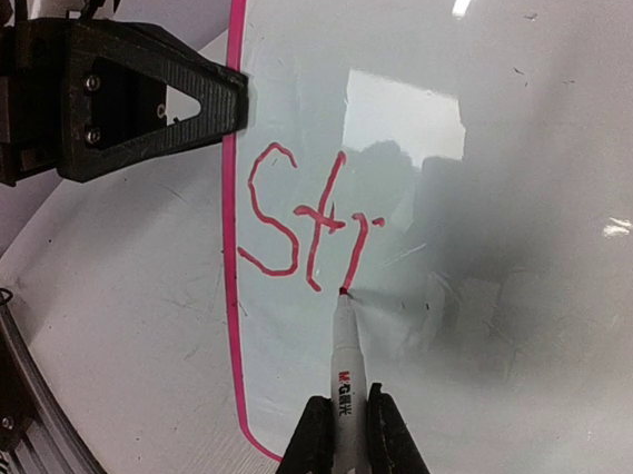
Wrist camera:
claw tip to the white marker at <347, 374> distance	11 millimeters
